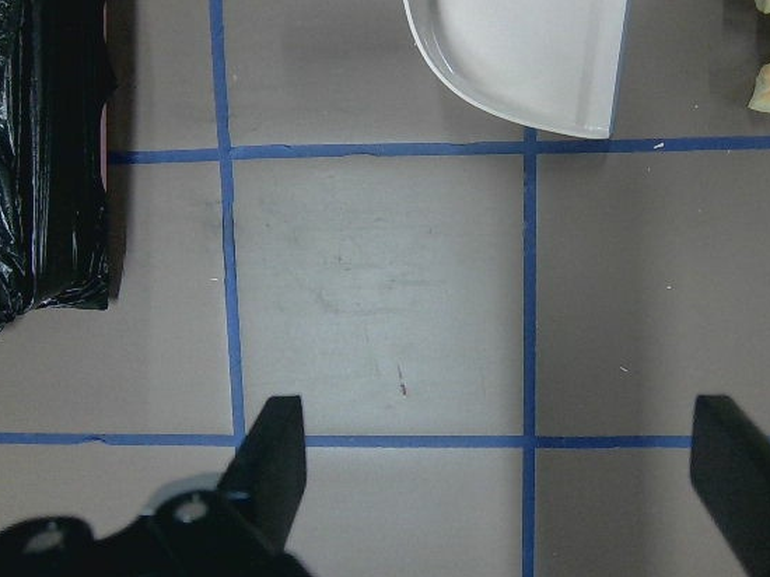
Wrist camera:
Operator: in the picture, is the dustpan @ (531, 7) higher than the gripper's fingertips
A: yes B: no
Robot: A
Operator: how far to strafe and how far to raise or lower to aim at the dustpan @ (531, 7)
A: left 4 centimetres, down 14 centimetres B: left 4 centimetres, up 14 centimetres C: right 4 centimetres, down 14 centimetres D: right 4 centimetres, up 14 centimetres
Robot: D
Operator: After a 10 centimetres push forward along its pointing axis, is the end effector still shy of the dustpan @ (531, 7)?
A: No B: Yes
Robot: B
